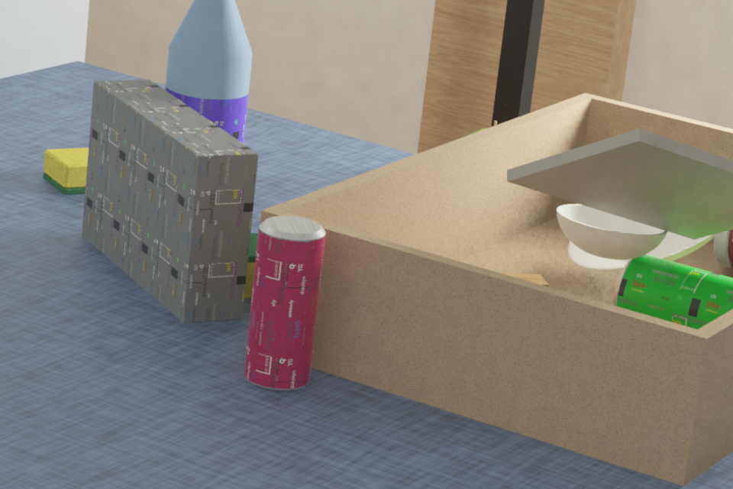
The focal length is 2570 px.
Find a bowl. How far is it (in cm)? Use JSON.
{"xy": [607, 233], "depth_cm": 222.2}
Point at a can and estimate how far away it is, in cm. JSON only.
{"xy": [284, 303], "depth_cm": 202.8}
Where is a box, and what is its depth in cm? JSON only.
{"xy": [169, 199], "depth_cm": 219.6}
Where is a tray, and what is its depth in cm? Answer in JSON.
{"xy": [640, 182], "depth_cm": 213.9}
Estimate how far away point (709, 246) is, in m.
2.553
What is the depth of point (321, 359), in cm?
211.1
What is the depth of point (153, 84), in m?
2.343
